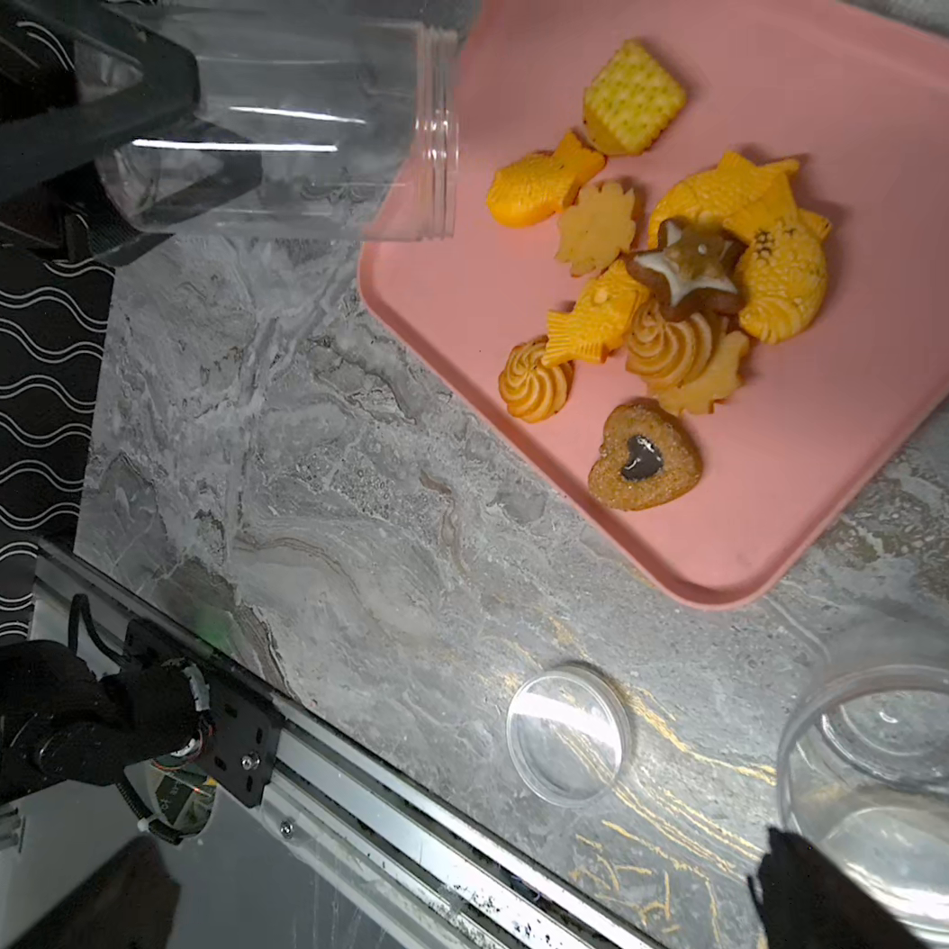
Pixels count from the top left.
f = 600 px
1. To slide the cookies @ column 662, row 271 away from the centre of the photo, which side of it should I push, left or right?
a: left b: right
a: left
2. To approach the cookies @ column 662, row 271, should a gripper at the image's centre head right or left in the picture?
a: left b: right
b: right
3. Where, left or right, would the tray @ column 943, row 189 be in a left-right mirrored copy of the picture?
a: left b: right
a: left
